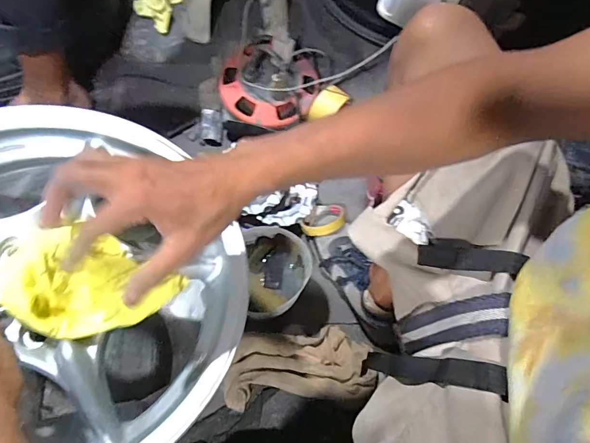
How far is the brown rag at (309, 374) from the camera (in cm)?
66.7
